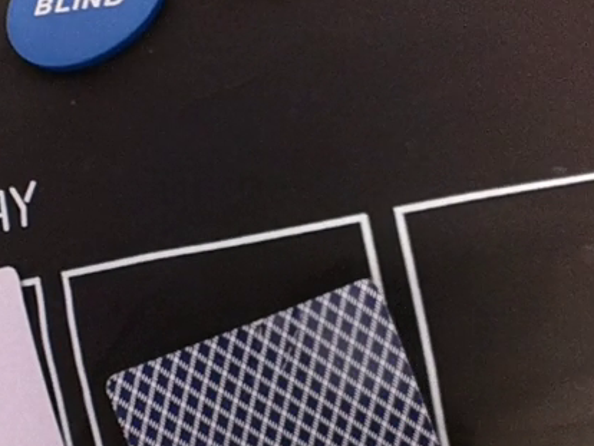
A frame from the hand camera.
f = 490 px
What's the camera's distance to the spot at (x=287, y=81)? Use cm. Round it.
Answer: 11 centimetres or so.
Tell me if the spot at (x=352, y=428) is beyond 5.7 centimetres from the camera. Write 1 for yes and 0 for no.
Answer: 1
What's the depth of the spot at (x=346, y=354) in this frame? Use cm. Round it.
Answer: 10 centimetres.
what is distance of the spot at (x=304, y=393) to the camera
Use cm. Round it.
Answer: I'd estimate 10 centimetres.
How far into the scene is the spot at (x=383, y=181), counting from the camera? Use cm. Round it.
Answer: 11 centimetres or so.
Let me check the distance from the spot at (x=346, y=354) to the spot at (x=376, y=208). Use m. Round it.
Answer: 0.03 metres
